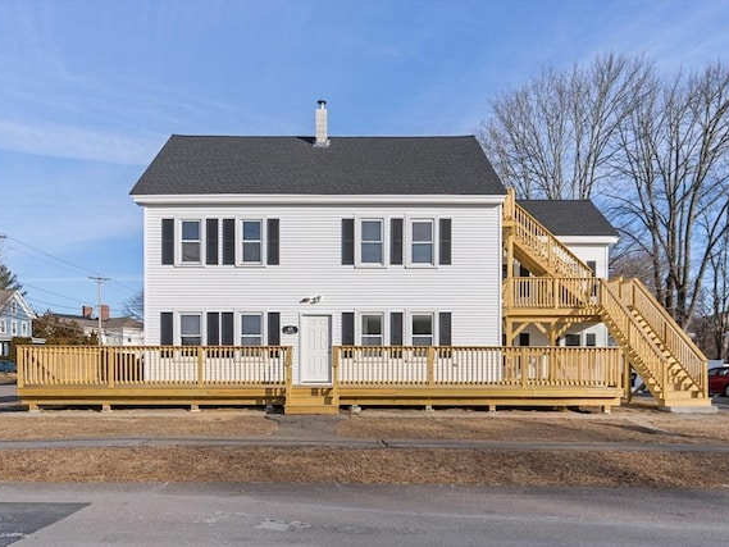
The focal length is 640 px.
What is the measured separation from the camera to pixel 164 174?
20.0 meters

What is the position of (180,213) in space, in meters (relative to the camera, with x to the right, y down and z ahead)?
(-5.54, -1.81, 19.18)

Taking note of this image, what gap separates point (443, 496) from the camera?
8044mm

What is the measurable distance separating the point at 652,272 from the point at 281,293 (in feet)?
93.0

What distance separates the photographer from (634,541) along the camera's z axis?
6337mm

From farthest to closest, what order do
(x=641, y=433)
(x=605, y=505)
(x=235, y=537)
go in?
(x=641, y=433) → (x=605, y=505) → (x=235, y=537)

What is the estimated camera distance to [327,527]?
6.70 meters

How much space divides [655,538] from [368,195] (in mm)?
14013

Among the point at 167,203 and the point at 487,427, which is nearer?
the point at 487,427

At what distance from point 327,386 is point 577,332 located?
10.2m

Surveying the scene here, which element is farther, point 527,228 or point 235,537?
point 527,228

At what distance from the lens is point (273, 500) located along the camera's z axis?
777cm

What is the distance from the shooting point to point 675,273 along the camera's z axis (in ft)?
128

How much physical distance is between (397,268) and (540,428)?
22.9 ft

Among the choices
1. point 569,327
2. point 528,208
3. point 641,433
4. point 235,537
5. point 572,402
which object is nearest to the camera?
point 235,537

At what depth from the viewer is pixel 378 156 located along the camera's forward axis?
2192 centimetres

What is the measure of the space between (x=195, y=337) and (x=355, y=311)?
481cm

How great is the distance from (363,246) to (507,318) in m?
5.01

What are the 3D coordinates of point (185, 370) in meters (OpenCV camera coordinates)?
(-4.85, 2.63, 17.30)

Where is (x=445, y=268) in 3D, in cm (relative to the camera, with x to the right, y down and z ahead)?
(241, -15, 1928)

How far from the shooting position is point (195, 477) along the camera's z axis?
8996mm

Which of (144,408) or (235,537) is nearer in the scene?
(235,537)

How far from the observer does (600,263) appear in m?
24.5
